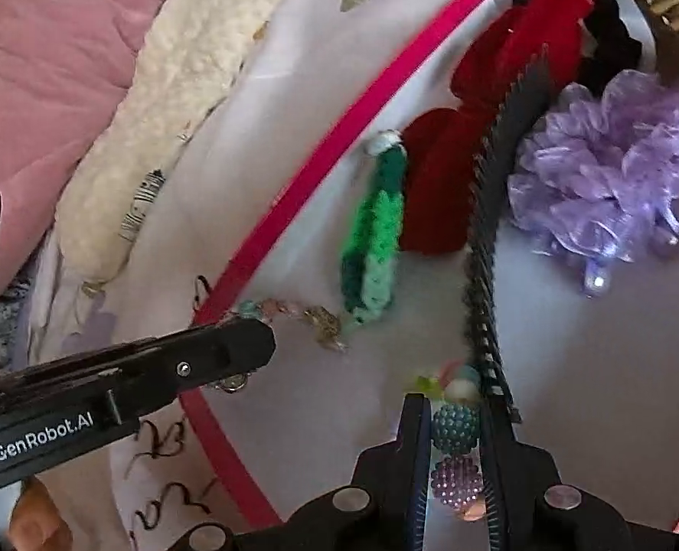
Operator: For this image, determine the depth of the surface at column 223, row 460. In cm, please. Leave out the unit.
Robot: 18.1
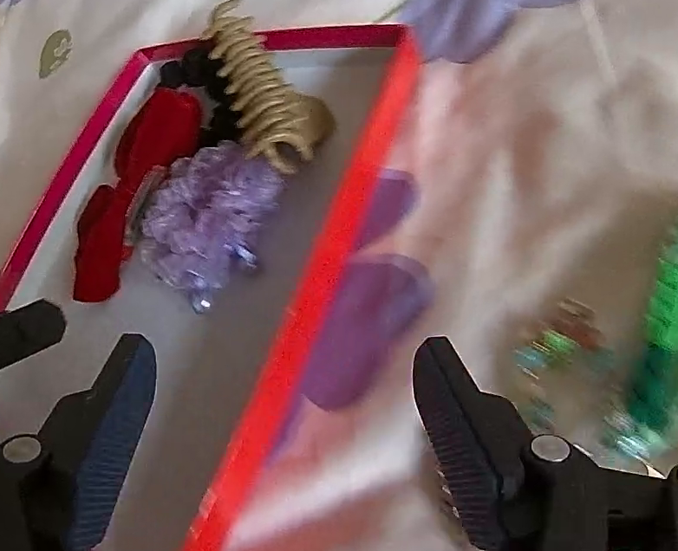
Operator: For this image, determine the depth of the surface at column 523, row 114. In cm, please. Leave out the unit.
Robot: 22.0
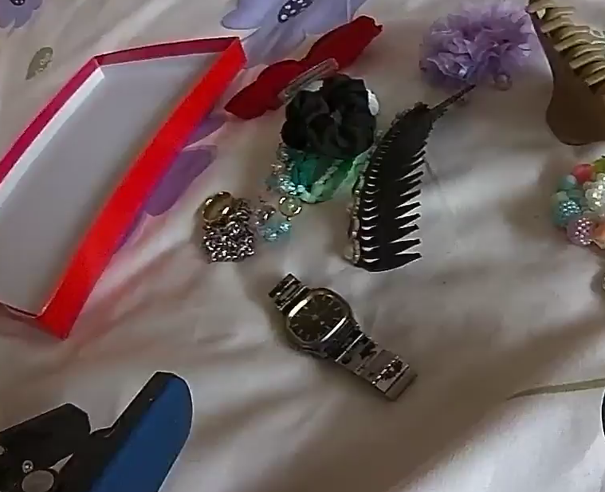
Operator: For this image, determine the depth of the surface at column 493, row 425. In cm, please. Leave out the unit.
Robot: 14.0
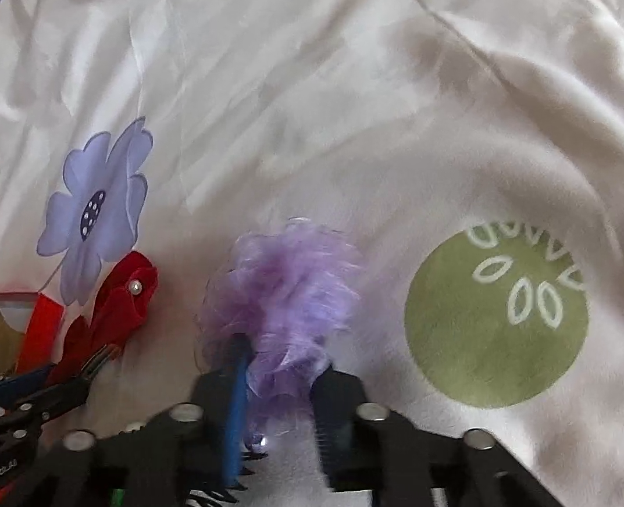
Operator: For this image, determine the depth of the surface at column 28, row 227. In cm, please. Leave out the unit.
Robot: 29.0
